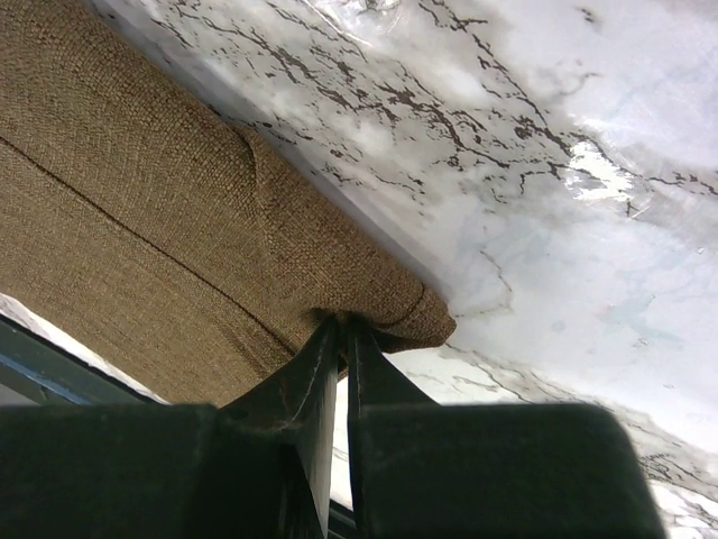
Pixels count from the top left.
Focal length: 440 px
Q: Estimate depth: the spot at (313, 325). (in centimetres) Roughly is fine. Write numbers in words.
A: Fifteen centimetres.
Q: Estimate depth: the spot at (199, 29). (in centimetres) Roughly is fine. Write numbers in words.
A: Ten centimetres.
Q: Estimate depth: the spot at (235, 179). (in centimetres) Roughly is fine. Write numbers in words.
A: Twelve centimetres.
Q: Estimate depth: the spot at (638, 217). (in centimetres) Roughly is fine. Write numbers in words.
A: Ten centimetres.
Q: Estimate depth: the spot at (665, 125). (in centimetres) Roughly is fine. Write numbers in words.
A: Eight centimetres.
Q: Estimate depth: the spot at (301, 499). (in centimetres) Roughly is fine. Write numbers in words.
A: Seven centimetres.
Q: Please tell me the depth of the spot at (217, 337) as seen from the camera. (in centimetres) Roughly is fine. Write numbers in words.
A: Eighteen centimetres.
